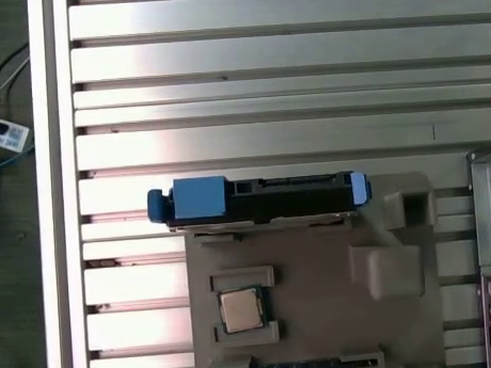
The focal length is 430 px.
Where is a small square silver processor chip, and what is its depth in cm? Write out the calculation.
Position in the image: (242, 304)
Opposite edges: (221, 313), (262, 306)
Size in the image = sqrt((262 - 221)^2 + (313 - 306)^2) = 42 px
Real size ≈ 3.5 cm
Distance from the camera = focal length * real size / size in the image = 430 * 3.5 / 42 = 35.8 cm
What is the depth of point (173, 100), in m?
0.383
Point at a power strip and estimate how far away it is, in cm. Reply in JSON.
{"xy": [12, 141], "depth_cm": 119.4}
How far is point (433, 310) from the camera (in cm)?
37.3
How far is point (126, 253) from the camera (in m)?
0.375
